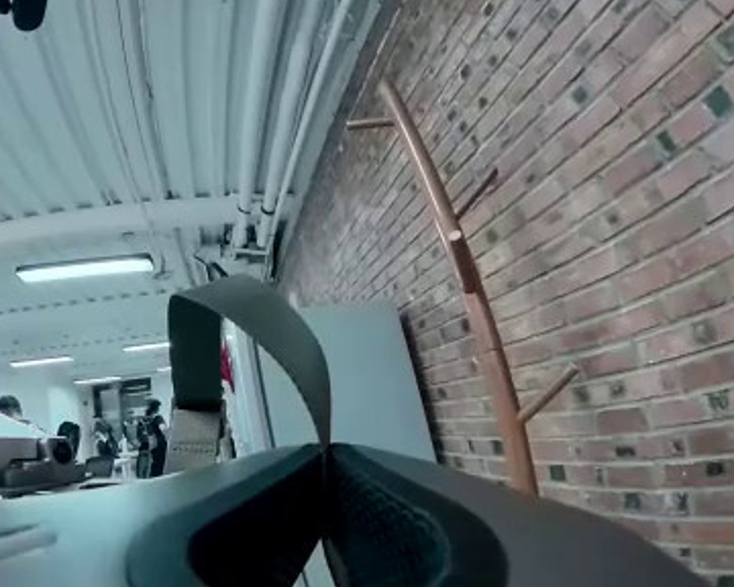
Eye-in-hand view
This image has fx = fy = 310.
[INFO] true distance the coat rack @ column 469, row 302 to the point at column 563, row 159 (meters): 0.42
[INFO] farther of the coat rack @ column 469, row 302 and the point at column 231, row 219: point at column 231, row 219
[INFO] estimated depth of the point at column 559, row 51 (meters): 0.49
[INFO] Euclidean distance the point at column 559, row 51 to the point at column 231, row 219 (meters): 2.41
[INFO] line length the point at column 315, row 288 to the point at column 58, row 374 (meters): 5.22
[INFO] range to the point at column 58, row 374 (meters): 3.59
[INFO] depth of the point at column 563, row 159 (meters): 0.55
